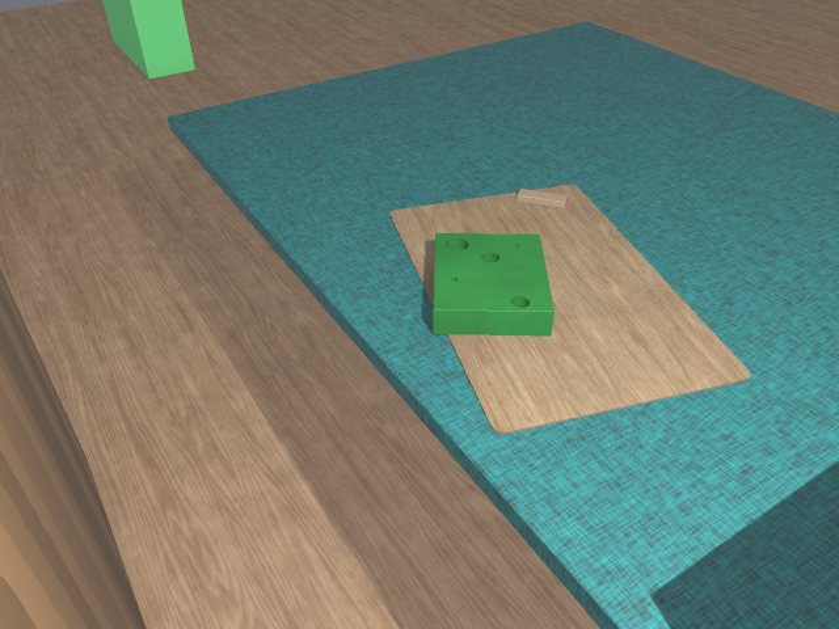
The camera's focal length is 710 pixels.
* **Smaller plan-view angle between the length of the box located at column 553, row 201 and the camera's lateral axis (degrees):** 18
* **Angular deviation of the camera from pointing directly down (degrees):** 51
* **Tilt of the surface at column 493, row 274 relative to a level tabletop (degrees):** 0
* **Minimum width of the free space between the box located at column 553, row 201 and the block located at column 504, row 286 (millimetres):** 132
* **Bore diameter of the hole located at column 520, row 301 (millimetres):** 21
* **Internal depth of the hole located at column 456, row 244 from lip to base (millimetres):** 12
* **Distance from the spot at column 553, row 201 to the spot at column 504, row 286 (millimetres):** 255
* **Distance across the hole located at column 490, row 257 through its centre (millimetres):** 22
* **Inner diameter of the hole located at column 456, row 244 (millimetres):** 29
